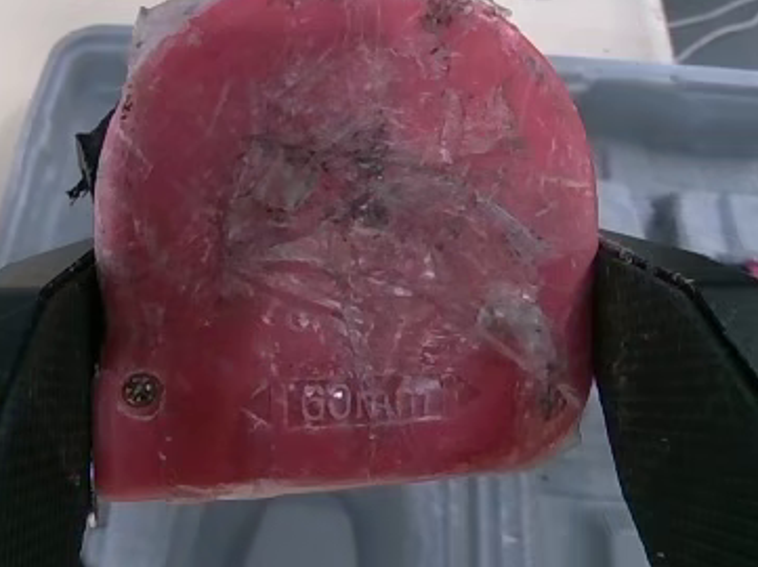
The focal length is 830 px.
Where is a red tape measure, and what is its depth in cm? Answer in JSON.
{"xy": [341, 265], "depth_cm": 9.2}
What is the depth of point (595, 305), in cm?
10.0
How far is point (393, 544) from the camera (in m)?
0.18
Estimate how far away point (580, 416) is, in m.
0.10
